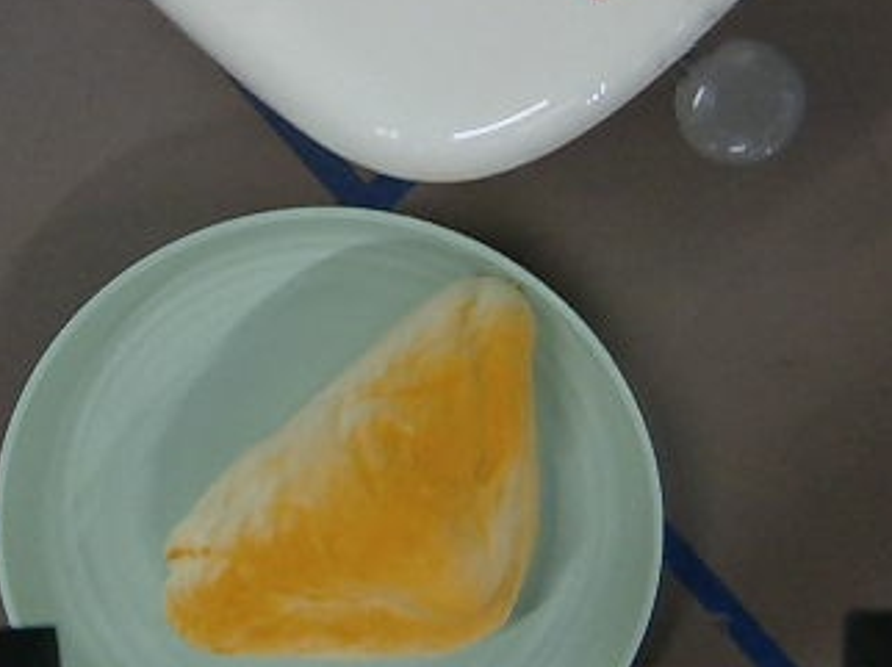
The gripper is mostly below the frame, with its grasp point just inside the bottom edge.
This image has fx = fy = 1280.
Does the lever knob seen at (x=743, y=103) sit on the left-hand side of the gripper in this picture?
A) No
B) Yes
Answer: A
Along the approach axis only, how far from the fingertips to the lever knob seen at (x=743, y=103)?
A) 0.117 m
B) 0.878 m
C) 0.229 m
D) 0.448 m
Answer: C
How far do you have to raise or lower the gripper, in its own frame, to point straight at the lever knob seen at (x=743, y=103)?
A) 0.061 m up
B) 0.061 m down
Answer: A
